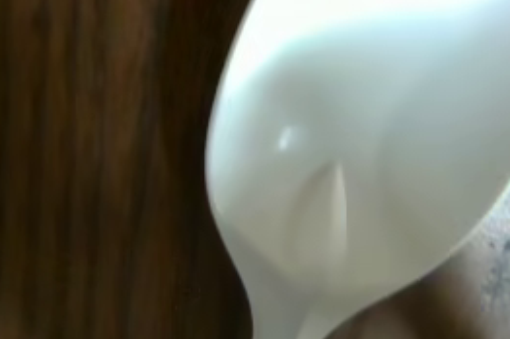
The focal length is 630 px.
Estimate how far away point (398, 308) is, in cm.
9.3
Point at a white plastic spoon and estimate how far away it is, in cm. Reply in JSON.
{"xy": [405, 51], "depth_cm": 7.5}
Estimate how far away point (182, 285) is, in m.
0.092
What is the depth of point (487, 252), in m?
0.088
